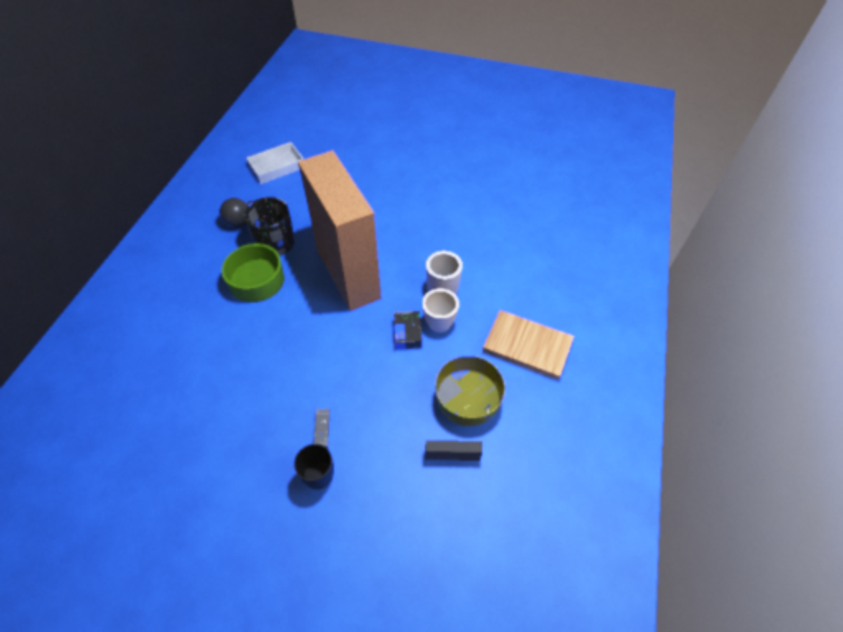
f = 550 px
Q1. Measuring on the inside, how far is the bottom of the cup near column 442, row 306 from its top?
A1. 5.6 cm.

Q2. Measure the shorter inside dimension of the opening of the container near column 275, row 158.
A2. 6.0 cm.

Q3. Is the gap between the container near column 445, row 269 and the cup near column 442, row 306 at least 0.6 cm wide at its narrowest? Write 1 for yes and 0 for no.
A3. 1

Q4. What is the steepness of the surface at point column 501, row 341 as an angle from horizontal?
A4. 0°.

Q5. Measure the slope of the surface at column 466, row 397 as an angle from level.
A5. 0°.

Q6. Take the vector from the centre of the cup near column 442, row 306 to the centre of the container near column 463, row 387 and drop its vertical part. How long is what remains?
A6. 14.9 cm.

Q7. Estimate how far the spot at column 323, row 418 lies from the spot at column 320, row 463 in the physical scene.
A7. 6.7 cm.

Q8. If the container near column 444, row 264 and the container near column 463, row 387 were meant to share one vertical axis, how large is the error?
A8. 21.6 cm.

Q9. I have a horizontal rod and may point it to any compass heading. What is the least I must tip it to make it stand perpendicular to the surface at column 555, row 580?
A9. 90°.

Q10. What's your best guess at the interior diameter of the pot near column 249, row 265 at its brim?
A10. 9.3 cm.

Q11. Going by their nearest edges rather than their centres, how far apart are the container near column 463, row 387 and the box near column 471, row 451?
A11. 3.0 cm.

